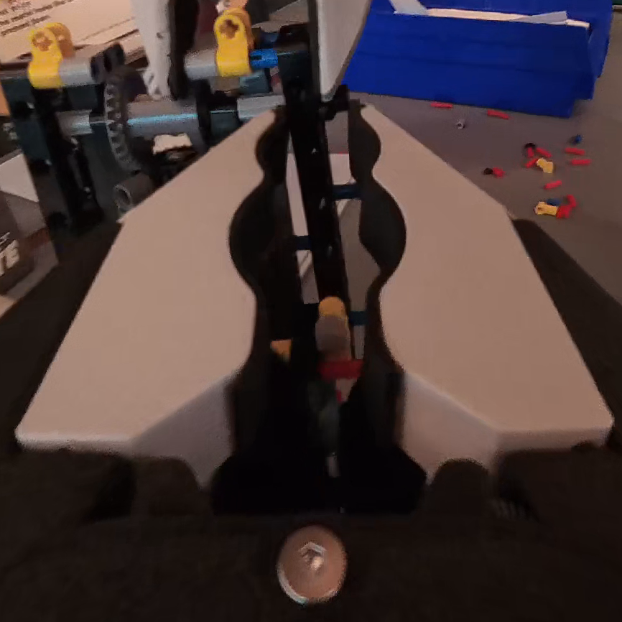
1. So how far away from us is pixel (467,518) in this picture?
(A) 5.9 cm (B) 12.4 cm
(A) 5.9 cm
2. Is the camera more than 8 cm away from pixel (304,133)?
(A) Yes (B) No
(A) Yes
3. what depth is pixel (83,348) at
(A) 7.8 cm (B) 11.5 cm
(A) 7.8 cm
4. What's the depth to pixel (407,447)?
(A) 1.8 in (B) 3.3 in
(B) 3.3 in
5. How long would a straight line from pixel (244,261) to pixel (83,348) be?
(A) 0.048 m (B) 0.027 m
(B) 0.027 m
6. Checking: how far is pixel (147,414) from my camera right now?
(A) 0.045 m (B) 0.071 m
(B) 0.071 m
